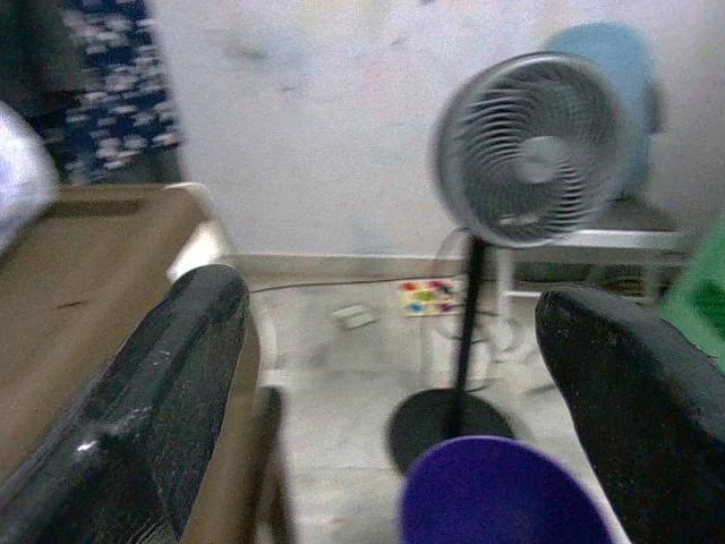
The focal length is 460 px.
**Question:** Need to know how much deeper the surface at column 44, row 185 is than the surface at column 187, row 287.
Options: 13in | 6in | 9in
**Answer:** 13in

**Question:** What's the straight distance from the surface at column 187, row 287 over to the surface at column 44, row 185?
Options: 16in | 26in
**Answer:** 16in

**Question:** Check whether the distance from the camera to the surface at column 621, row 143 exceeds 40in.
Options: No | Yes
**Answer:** No

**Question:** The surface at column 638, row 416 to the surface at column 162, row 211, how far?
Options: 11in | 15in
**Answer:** 15in

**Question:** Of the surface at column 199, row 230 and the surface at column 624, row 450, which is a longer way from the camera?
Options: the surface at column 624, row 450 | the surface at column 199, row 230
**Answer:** the surface at column 199, row 230

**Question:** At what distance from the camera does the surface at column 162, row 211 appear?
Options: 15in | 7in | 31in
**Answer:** 15in

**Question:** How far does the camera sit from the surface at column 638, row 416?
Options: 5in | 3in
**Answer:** 3in

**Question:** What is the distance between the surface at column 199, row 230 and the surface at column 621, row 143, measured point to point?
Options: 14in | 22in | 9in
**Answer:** 22in

